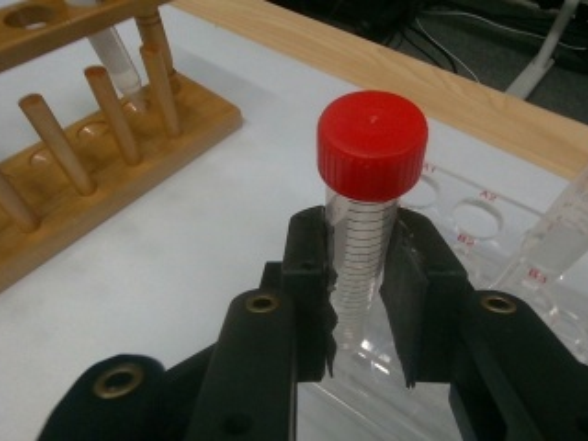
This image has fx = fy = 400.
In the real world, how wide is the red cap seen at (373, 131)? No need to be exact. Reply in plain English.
The width across the red cap seen at (373, 131) works out to 16mm.
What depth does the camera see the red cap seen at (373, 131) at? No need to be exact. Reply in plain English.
The depth at the red cap seen at (373, 131) is 59mm.
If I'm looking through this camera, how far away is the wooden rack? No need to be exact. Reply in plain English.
The distance between the lens and the wooden rack is 208mm.
